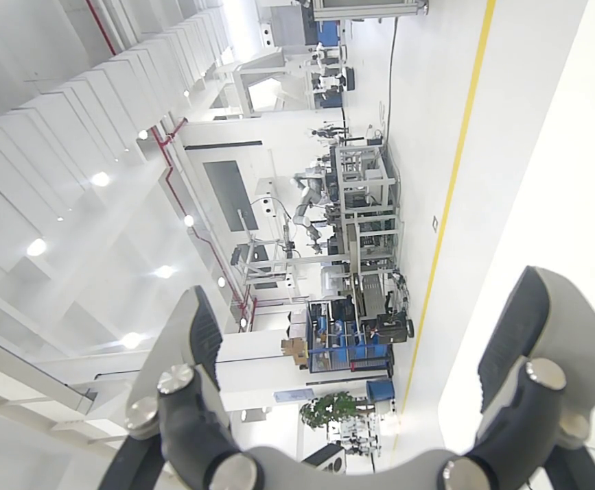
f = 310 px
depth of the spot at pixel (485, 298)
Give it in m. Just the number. 0.43
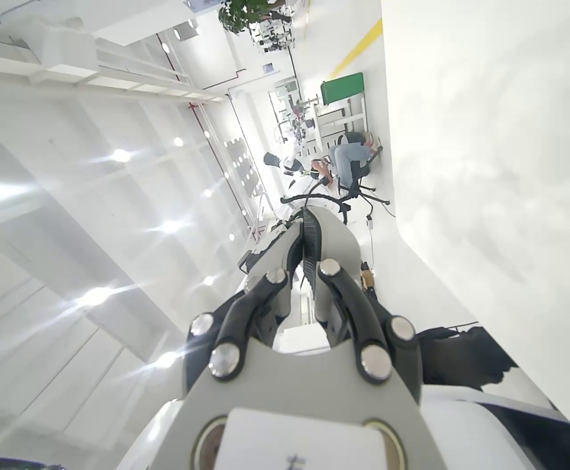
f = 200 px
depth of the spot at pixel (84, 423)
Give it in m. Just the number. 3.14
